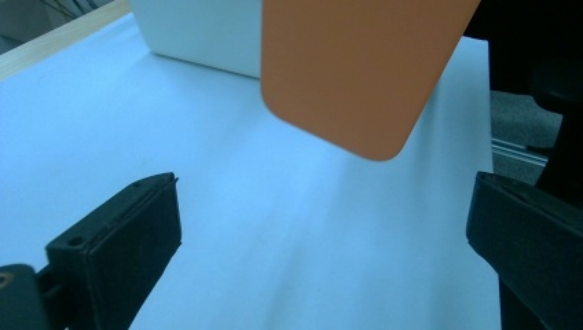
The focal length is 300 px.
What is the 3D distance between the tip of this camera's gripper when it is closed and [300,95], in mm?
48

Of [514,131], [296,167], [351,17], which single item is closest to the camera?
[351,17]

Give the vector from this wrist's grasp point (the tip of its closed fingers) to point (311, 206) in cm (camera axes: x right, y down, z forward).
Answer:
(0.6, 2.5, 12.1)

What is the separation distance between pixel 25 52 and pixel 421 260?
521mm

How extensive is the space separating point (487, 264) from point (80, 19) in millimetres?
576

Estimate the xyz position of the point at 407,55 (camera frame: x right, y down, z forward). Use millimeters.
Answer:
(42, -40, 107)

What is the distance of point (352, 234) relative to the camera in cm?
22.0

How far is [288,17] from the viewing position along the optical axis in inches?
4.68

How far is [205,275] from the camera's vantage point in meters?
0.197

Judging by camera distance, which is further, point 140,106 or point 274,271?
point 140,106

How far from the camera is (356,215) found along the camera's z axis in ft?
0.757

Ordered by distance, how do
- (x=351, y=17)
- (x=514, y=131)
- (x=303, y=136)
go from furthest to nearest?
(x=514, y=131), (x=303, y=136), (x=351, y=17)

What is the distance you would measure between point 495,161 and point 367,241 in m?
1.056

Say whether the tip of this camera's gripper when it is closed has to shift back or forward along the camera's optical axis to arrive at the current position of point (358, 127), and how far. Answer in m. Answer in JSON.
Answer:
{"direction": "forward", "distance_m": 0.020}

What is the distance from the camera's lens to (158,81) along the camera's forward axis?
13.09 inches

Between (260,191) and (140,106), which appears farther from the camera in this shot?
(140,106)

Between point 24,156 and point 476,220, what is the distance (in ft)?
1.097

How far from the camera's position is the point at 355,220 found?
0.745ft

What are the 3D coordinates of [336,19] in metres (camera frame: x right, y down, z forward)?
(0.017, -0.054, 0.111)

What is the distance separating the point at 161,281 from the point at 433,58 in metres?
0.197

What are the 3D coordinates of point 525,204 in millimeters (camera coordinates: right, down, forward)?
(55, 9, 70)

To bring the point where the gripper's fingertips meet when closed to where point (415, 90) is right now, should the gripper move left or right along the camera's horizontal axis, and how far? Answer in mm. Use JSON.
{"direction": "right", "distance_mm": 38}

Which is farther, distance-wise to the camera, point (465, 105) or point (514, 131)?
point (514, 131)

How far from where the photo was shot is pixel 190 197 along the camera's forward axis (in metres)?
0.236

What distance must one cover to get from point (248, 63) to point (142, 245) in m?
0.283

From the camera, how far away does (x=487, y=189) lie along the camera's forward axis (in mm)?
82

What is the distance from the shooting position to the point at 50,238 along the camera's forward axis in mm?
210
